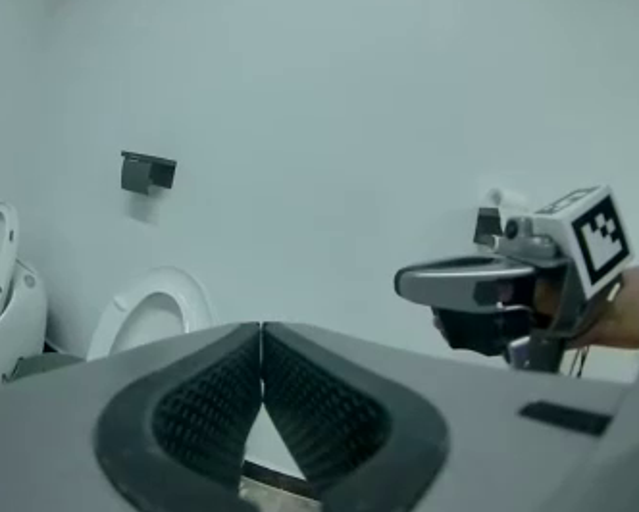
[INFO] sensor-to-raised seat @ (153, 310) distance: 0.659 m
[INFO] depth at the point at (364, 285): 0.882 m
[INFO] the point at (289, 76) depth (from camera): 0.801 m
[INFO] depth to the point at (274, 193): 0.868 m
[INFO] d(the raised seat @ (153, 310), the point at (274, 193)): 0.482 m
